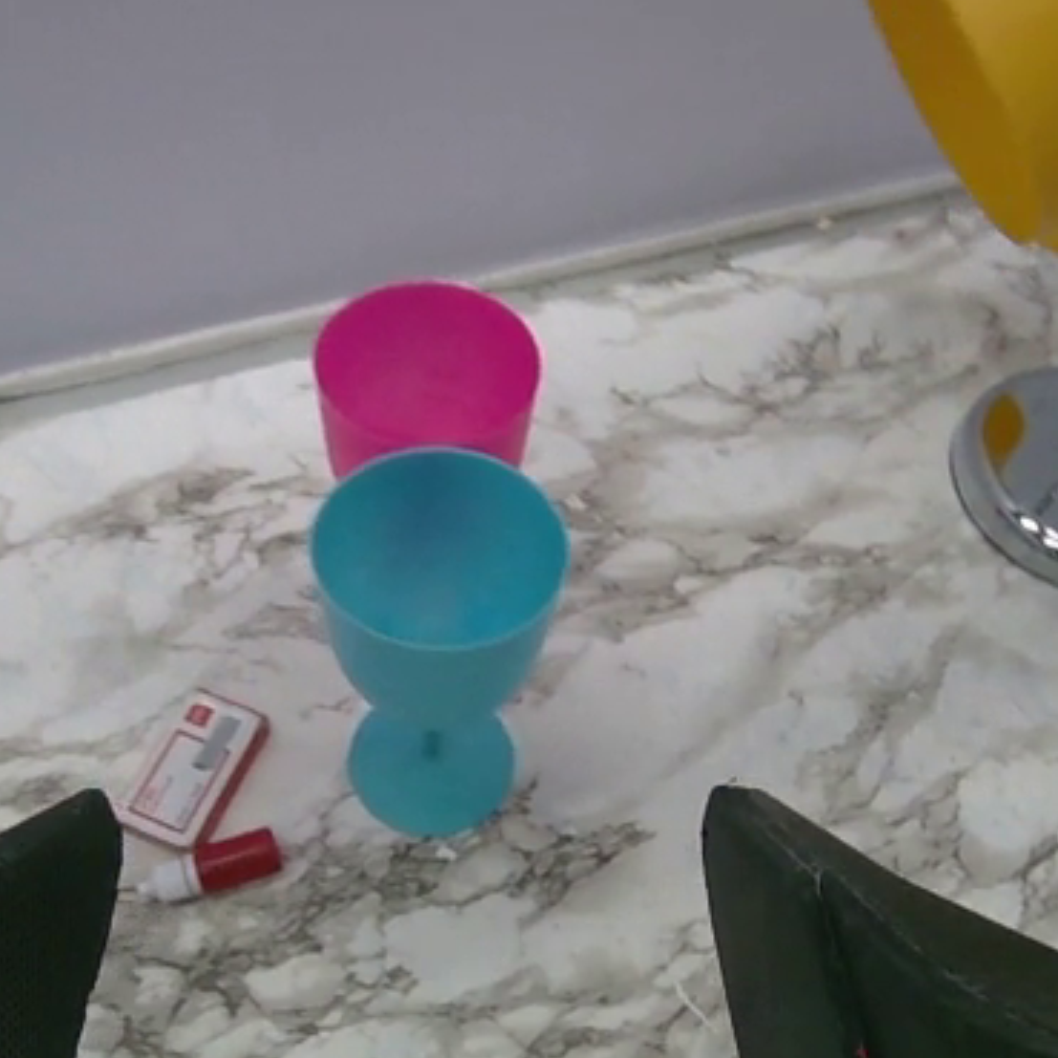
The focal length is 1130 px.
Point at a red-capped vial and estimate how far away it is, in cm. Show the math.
Position in the image: (248, 858)
Endpoints: (140, 889), (280, 849)
Apparent size = sqrt((280 - 140)^2 + (889 - 849)^2) = 146 px
Actual size: about 6.0 cm
Depth = focal length * actual size / apparent size = 1130 * 6.0 / 146 = 46.4 cm
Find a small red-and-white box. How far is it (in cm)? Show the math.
Position in the image: (199, 766)
Endpoints: (151, 838), (232, 702)
Apparent size = sqrt((232 - 151)^2 + (838 - 702)^2) = 158 px
Actual size: about 6.9 cm
Depth = focal length * actual size / apparent size = 1130 * 6.9 / 158 = 49.3 cm
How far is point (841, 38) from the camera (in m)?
0.63
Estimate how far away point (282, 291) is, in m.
0.64
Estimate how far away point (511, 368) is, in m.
0.43
